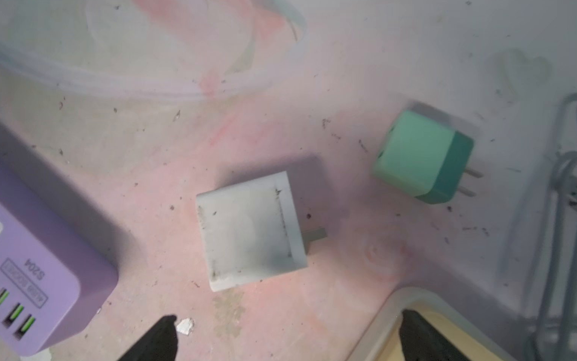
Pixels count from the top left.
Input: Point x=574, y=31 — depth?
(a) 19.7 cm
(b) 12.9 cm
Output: a
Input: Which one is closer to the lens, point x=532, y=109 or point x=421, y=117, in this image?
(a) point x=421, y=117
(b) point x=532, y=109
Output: a
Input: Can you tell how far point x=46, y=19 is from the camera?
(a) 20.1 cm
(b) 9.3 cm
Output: a
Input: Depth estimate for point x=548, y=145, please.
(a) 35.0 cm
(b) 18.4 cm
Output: b
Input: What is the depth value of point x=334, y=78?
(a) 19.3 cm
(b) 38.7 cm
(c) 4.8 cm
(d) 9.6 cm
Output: a
